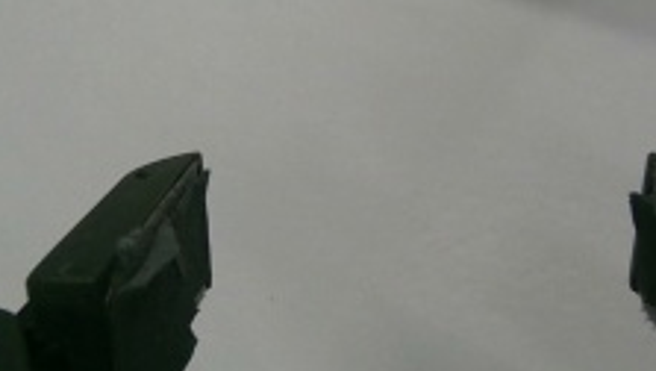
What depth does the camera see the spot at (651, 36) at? It's about 192mm away.
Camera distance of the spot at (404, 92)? Roughly 201mm from the viewpoint.
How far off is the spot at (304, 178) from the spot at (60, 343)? 127mm
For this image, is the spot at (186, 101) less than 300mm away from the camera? Yes
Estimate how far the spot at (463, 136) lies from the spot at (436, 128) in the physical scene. It's about 9mm.
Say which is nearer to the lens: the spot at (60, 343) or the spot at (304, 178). Should be the spot at (60, 343).
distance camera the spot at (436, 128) The spot at (436, 128) sits about 193mm away.
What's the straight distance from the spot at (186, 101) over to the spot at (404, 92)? About 73mm.
